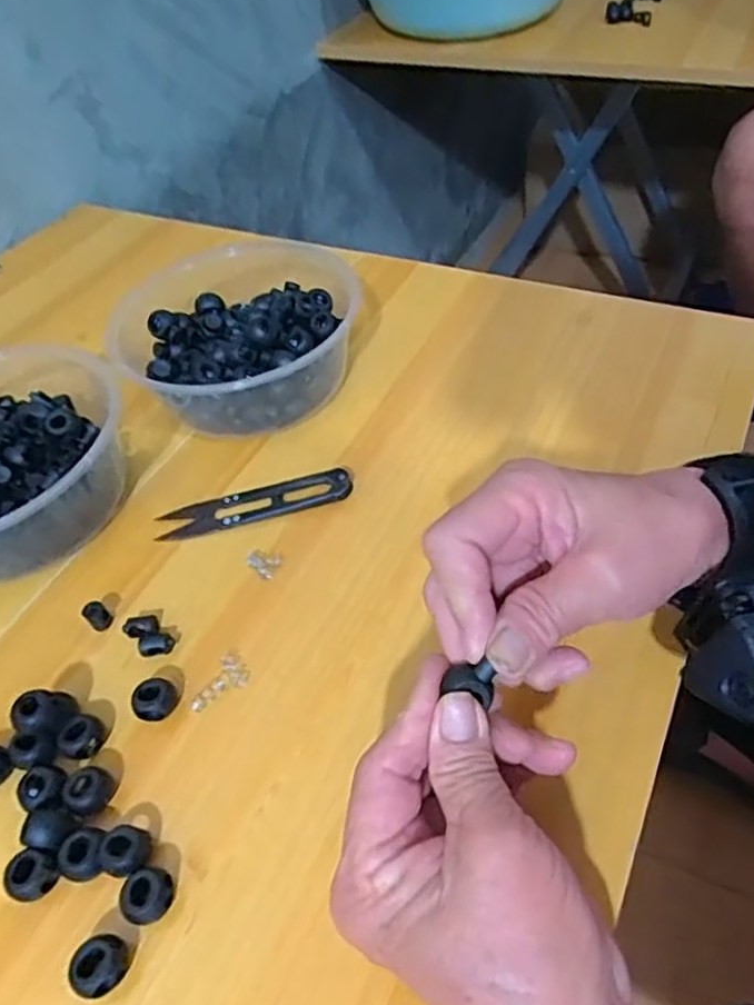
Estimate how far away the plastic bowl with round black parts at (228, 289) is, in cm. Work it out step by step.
Endpoints: (105, 337), (351, 337)
True size ≈ 14.9 cm
Apparent size = 351 - 105 = 246 px
Focal length ≈ 700 px
Depth = focal length · true size / apparent size = 700 · 14.9 / 246 = 42.4 cm
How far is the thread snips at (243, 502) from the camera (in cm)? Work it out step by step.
Endpoints: (159, 534), (353, 485)
True size ≈ 10.4 cm
Apparent size = √((353 - 159)² + (534 - 485)²) = 200 px
Depth = focal length · true size / apparent size = 700 · 10.4 / 200 = 36.4 cm
